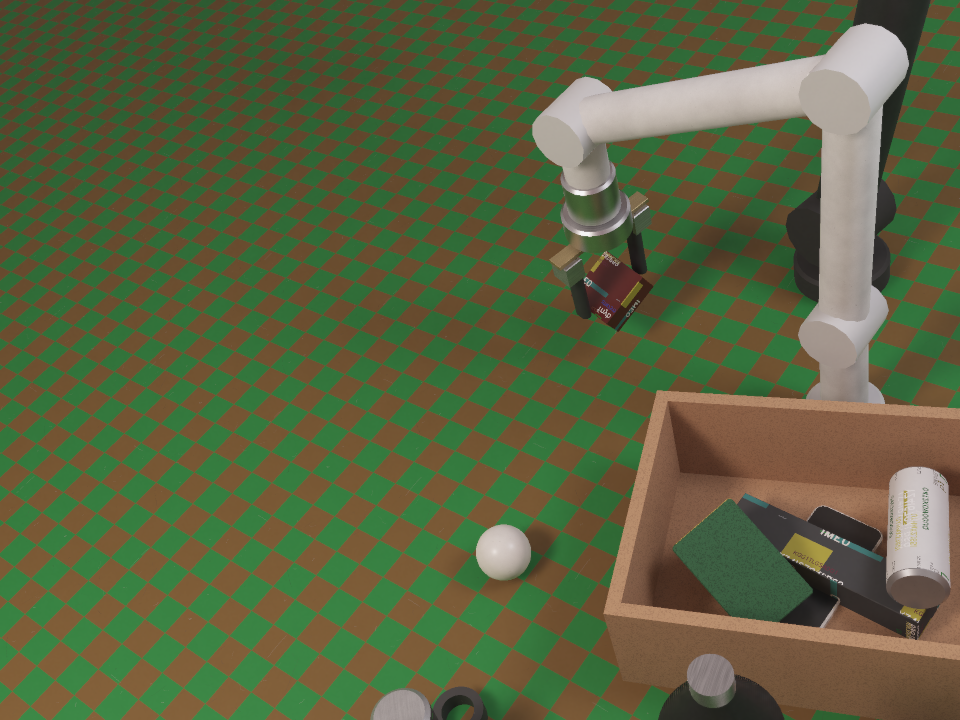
If you measured straight from the ball at x=503, y=552 to the surface at x=27, y=387 with a ruler, what would you get?
around 79.4 cm
depth of the ball at x=503, y=552
around 117.2 cm
Tell me if the surface at x=823, y=383 is farther away than the surface at x=27, y=387.
no
